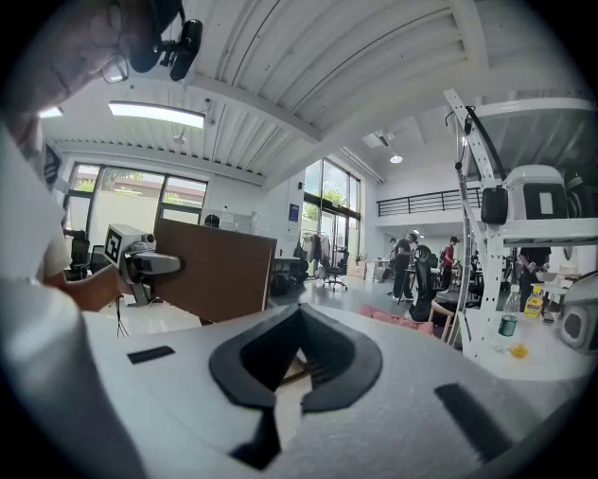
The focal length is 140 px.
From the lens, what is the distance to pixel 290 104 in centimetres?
126.2

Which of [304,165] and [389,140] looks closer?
[304,165]

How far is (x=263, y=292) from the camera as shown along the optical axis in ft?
0.686

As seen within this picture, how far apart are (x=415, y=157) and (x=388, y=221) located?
10.402 feet

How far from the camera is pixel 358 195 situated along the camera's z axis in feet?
19.500

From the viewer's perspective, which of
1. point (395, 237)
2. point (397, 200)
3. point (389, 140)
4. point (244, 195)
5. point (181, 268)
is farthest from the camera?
point (395, 237)

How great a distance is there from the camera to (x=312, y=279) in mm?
4531

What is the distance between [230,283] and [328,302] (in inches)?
117.89

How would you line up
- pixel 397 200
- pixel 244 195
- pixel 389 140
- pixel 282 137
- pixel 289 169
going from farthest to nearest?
pixel 397 200 > pixel 389 140 > pixel 244 195 > pixel 289 169 > pixel 282 137

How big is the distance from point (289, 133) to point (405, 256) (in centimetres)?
331.0

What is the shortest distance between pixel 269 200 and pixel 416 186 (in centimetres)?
606.0

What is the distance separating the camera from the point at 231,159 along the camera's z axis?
8.232 feet

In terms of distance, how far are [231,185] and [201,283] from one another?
3.319 meters

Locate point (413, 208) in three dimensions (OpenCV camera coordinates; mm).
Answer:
(4857, -1256, 5054)

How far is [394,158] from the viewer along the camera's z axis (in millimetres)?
4761

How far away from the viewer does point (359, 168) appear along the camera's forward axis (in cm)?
545.5

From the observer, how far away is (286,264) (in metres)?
3.636

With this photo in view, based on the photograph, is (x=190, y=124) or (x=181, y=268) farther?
(x=190, y=124)

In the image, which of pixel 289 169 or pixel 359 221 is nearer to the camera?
pixel 289 169

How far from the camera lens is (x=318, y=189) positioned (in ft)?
15.088

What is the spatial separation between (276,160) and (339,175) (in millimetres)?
3558

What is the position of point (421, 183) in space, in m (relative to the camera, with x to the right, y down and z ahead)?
(5.172, -2.307, 4.659)

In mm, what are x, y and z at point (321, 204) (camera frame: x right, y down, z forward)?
(748, -1190, 4663)
